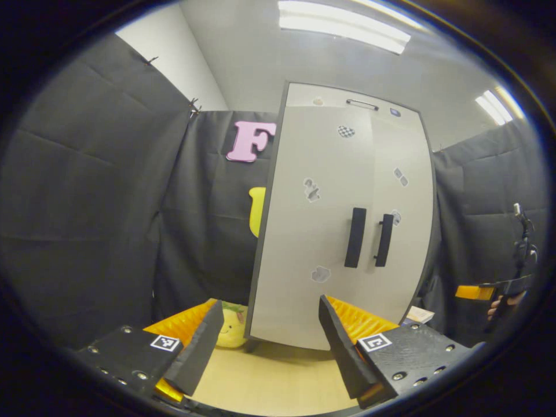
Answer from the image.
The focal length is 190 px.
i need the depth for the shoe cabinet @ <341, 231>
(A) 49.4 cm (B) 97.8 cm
A
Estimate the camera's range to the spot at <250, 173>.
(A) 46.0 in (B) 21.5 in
A
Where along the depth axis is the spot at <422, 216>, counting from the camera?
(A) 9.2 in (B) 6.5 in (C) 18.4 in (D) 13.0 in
C
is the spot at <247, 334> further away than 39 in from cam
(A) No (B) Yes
A
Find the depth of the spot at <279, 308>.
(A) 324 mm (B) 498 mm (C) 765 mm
B
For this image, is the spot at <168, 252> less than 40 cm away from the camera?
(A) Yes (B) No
B
